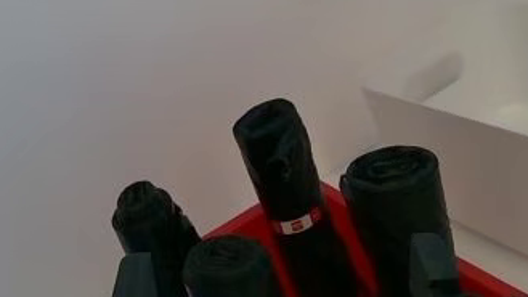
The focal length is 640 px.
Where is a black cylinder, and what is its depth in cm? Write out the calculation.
Location: (270, 134)
Endpoints: (269, 219), (323, 199)
Span in the image = √((323 - 269)² + (219 - 199)²) = 58 px
Physical span ≈ 3.9 cm
Depth = focal length × physical span / span in the image = 640 × 3.9 / 58 = 43.0 cm
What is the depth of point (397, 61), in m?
0.57
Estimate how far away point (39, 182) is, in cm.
49.9
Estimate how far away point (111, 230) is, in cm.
53.7
